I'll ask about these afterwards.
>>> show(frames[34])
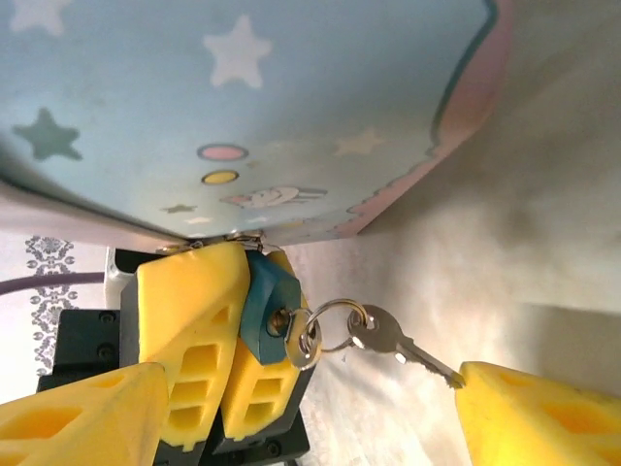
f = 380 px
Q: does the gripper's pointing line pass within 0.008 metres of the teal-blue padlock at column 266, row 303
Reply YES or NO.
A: NO
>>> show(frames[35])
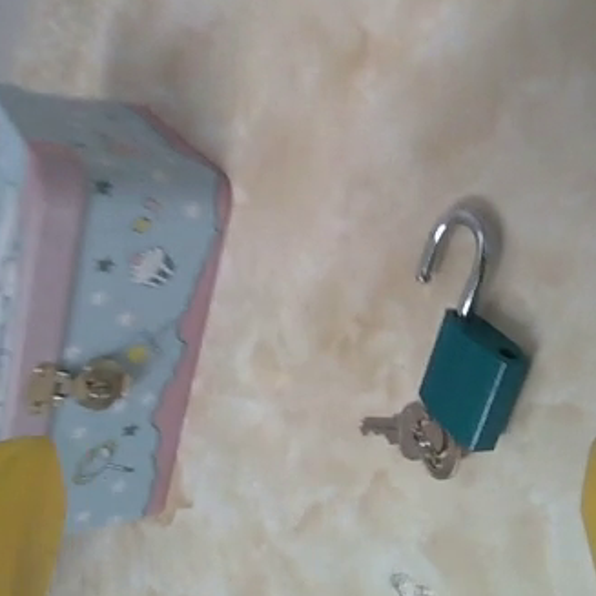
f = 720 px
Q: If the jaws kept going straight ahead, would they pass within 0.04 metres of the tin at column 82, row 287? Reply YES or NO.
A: NO
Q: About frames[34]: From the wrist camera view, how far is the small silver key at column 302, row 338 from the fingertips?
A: 0.012 metres
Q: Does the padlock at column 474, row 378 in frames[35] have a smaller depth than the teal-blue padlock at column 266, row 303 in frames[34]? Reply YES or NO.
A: NO
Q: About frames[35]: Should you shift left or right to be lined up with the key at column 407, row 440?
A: right
